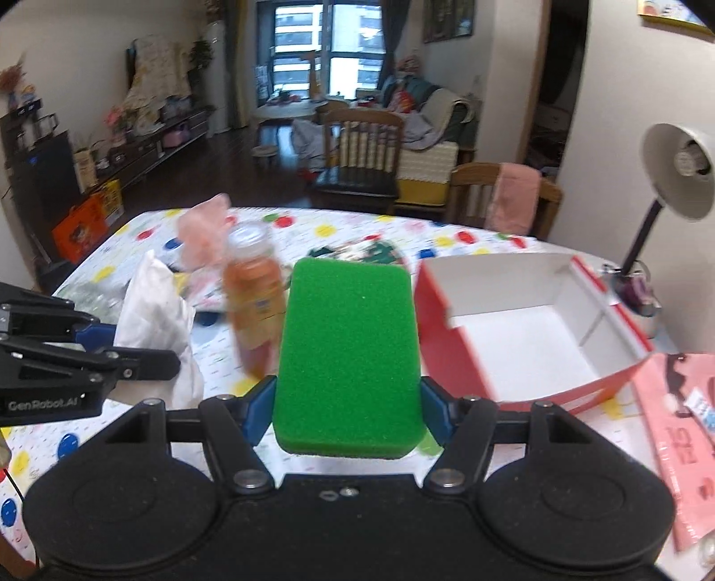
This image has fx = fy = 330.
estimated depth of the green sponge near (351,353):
14.2 centimetres.
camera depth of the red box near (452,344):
32.6 centimetres.
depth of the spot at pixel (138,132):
257.3 centimetres.
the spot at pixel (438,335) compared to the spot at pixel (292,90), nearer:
The spot at pixel (438,335).
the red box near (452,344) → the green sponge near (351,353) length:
21.1 centimetres.
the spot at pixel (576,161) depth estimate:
86.7 centimetres.
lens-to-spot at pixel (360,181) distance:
165.1 centimetres.
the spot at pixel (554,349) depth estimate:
43.2 centimetres.
